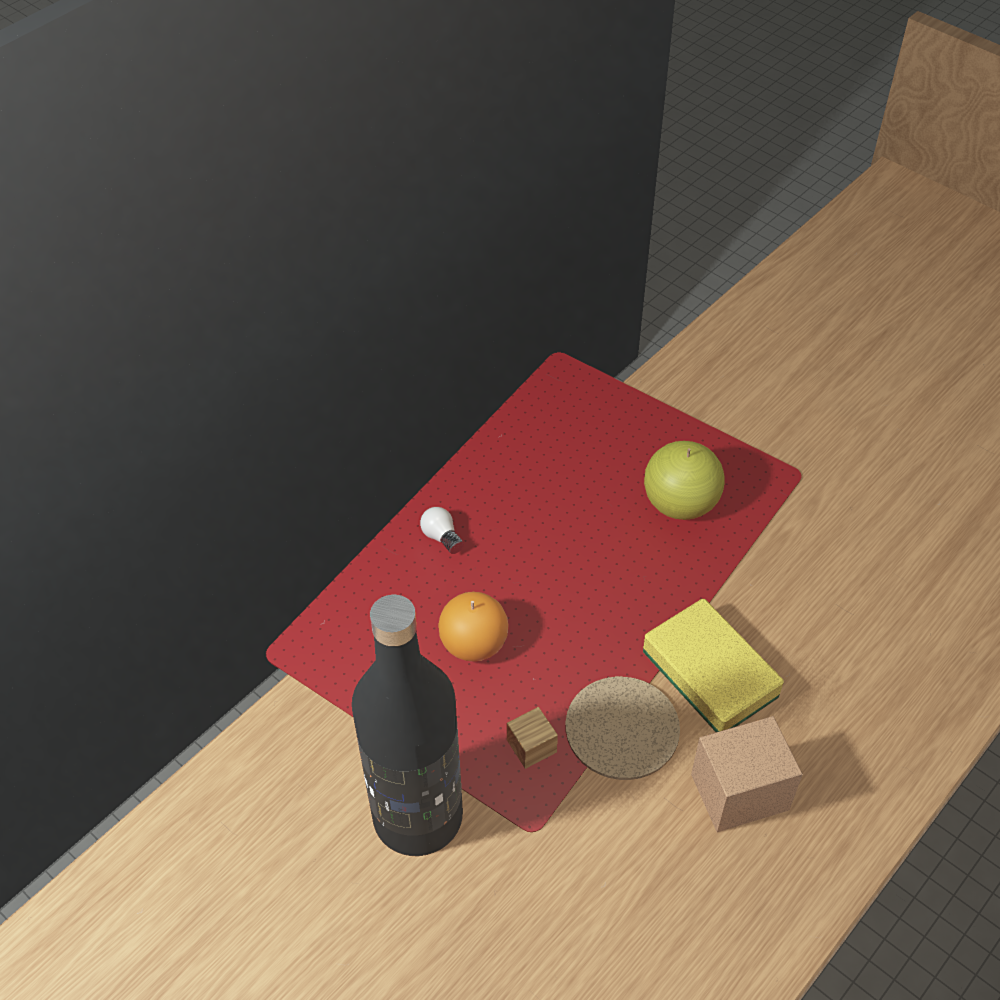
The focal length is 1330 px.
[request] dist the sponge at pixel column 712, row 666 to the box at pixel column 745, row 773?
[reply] Approx. 128 mm
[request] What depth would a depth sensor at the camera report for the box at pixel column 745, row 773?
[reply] Approx. 1067 mm
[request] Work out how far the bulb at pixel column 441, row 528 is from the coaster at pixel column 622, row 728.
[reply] Approx. 261 mm
